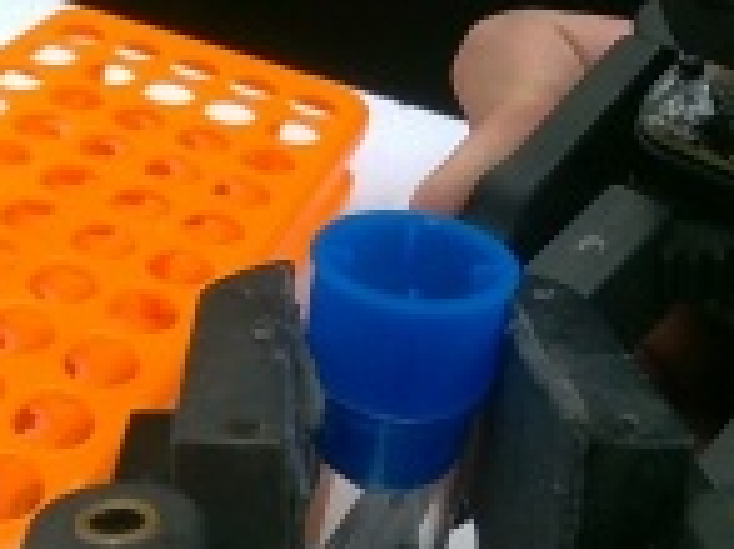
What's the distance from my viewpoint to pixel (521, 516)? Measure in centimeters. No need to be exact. ~9 cm
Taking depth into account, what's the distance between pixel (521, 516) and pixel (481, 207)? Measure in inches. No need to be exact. ~3 in
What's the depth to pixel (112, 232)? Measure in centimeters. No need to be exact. ~29 cm
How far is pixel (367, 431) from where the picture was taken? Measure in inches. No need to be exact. ~4 in
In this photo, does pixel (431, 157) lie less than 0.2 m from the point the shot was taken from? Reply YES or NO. NO
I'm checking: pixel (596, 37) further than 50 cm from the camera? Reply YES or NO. NO
